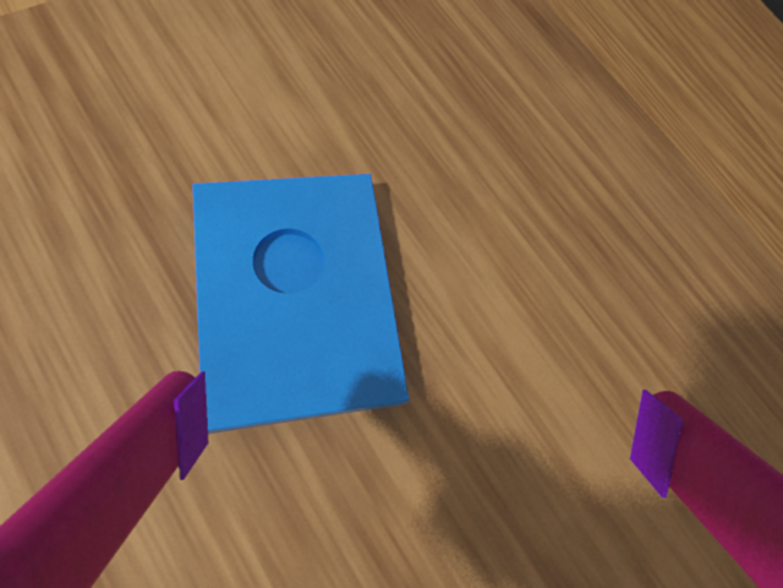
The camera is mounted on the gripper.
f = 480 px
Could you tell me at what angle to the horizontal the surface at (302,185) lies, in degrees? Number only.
0
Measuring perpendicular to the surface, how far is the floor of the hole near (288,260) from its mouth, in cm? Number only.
0.5
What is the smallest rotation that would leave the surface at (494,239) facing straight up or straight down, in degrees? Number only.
0
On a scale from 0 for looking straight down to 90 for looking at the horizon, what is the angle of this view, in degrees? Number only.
21
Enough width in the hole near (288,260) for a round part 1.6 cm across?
yes
